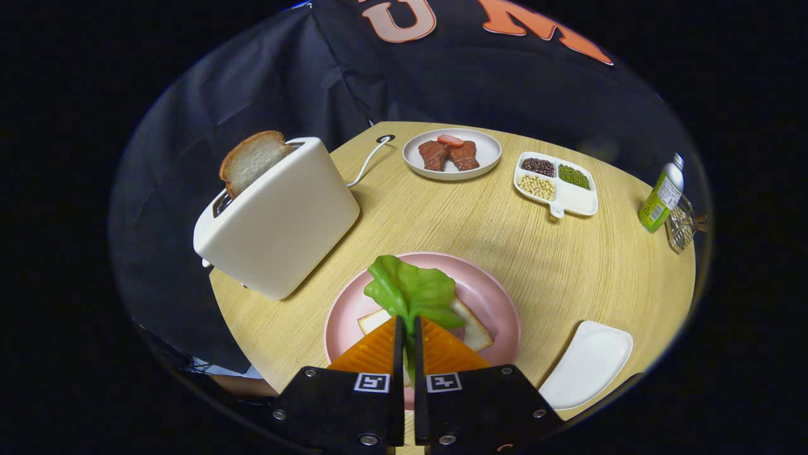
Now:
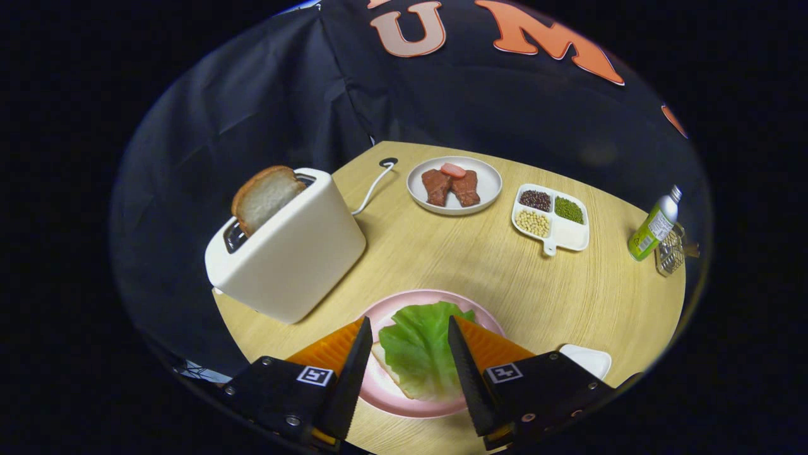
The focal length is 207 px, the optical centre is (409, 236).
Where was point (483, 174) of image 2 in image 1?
[482, 143]
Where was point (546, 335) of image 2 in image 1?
[562, 309]
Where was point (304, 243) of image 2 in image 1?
[290, 205]
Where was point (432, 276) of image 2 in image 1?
[429, 241]
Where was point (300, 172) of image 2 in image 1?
[292, 142]
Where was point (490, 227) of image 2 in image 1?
[491, 191]
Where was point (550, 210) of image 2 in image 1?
[554, 175]
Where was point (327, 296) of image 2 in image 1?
[319, 267]
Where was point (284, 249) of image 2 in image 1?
[268, 210]
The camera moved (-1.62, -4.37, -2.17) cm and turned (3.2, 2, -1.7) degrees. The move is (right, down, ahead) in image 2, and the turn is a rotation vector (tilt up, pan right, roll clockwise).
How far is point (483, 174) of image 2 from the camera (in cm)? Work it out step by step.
Match in image 1: (482, 143)
Lens distortion: too large to triangulate
Estimated depth ~ 44.5 cm
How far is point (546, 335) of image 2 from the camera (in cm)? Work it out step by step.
Match in image 1: (562, 309)
Lens distortion: too large to triangulate
Estimated depth ~ 20.2 cm
